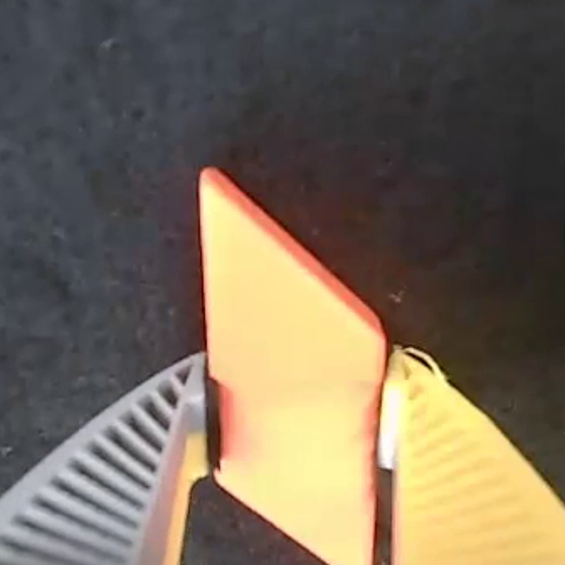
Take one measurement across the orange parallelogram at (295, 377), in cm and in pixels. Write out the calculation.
True span ≈ 2.5 cm
Endpoints: (216, 382), (385, 373)
Span in the image = √((385 − 216)² + (382 − 373)²) = 169 px
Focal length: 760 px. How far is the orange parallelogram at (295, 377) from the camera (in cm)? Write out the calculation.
Distance = focal length × true span ÷ span in the image = 760 × 2.5 ÷ 169 = 11.2 cm
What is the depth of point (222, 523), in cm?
13.0
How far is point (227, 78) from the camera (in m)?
0.103
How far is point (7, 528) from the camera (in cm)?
8.7
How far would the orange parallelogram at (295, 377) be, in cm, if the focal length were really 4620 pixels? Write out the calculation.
Distance = focal length × true span ÷ span in the image = 4620 × 2.5 ÷ 169 = 68.3 cm
